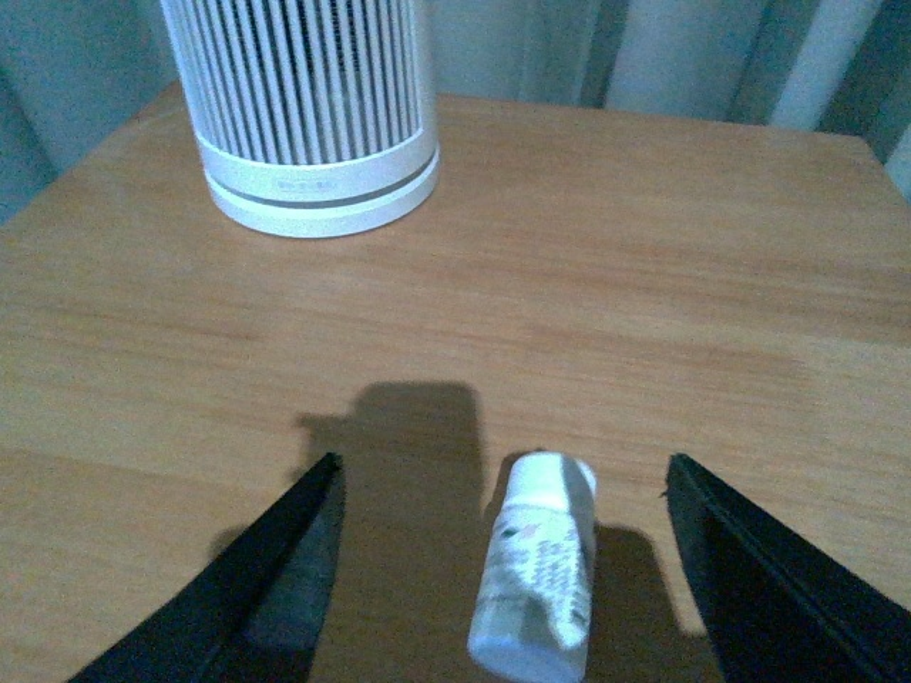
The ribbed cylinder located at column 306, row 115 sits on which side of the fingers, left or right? Confirmed: left.
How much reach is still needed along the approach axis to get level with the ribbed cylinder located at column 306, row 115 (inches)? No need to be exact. Roughly 7 inches.
